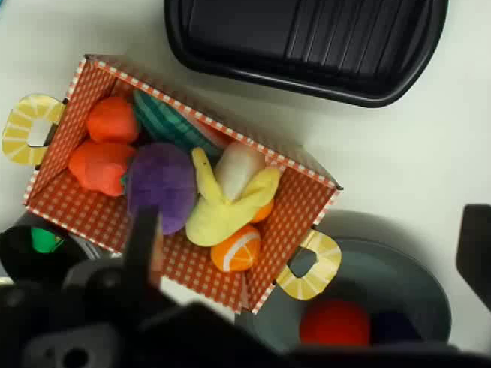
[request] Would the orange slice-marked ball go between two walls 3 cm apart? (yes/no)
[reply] No
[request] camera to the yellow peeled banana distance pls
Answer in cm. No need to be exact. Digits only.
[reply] 53
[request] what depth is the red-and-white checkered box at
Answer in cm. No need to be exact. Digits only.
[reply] 56
